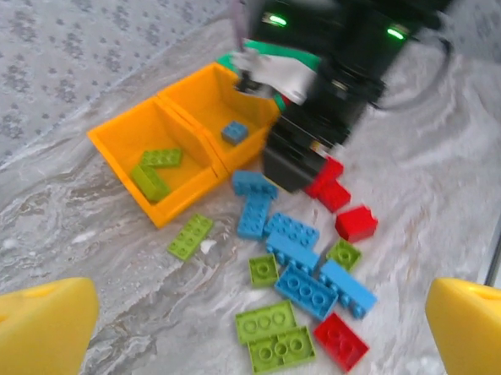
**Question:** How far ahead of the fingertips, along the gripper's axis, is the green brick at 288,349, in cm?
**Answer:** 15.7

**Question:** The green brick at 288,349 sits on which side of the fingers, left or right?
**Answer:** right

**Question:** in my own camera frame should I move up or down so I'm pointing straight at the green brick at 288,349
**Answer:** down

